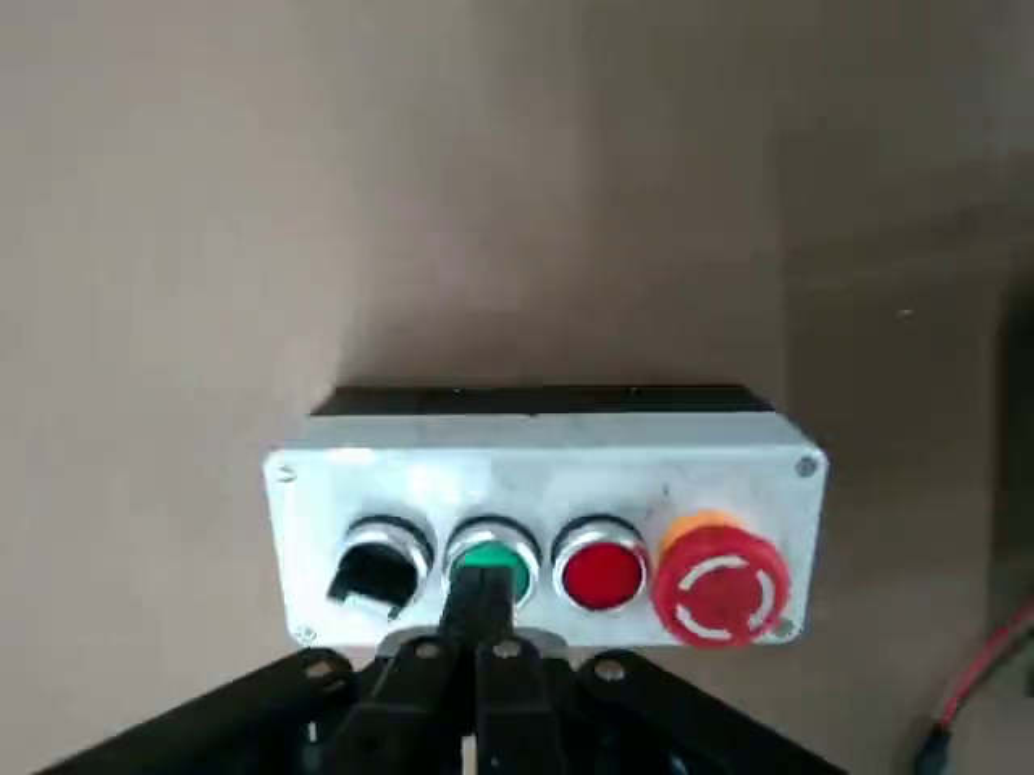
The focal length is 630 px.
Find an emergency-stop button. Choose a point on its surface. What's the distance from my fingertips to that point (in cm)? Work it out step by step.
Where the fingertips would meet: pixel (486, 599), depth ≈ 15.6 cm
Emergency-stop button: pixel (722, 580), depth ≈ 17.4 cm
Forward = object depth - fingertip depth = 17.4 - 15.6 = 1.8 cm
Right of the fingertips ≈ 6.5 cm
Down from the fingertips ≈ 0.1 cm
Total distance = √(forward² + right² + down²) = √(1.8² + 6.5² + 0.1²) = 6.7 cm
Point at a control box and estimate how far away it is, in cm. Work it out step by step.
Pixel: (648, 515)
Edge pixels: (272, 516), (818, 516)
Span in pixels = 818 - 272 = 546 px
True span ≈ 16.8 cm
Depth = focal length × true span / span in pixels = 630 × 16.8 / 546 = 19.4 cm
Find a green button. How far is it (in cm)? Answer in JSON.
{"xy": [496, 552], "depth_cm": 18.5}
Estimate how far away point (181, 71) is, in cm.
21.5
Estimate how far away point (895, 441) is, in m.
0.255
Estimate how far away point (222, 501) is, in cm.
26.5
